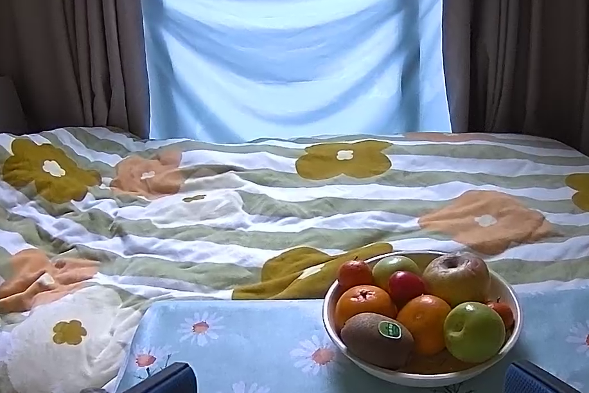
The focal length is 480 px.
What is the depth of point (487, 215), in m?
1.058
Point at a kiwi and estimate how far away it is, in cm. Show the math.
Location: (376, 338)
Opposite edges: (345, 323), (410, 356)
Apparent size = √((410 − 345)² + (356 − 323)²) = 73 px
Physical size ≈ 6.4 cm
Distance from the camera = focal length × physical size / apparent size = 480 × 6.4 / 73 = 42.1 cm
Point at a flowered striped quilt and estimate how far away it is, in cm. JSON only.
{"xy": [55, 237], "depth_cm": 104.3}
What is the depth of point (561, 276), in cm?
85.1
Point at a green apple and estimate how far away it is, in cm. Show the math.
Location: (473, 329)
Opposite edges: (474, 302), (474, 363)
Apparent size = 363 − 302 = 61 px
Physical size ≈ 5.3 cm
Distance from the camera = focal length × physical size / apparent size = 480 × 5.3 / 61 = 41.7 cm
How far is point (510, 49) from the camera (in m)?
1.464
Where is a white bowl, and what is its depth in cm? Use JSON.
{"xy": [440, 370], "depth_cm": 42.7}
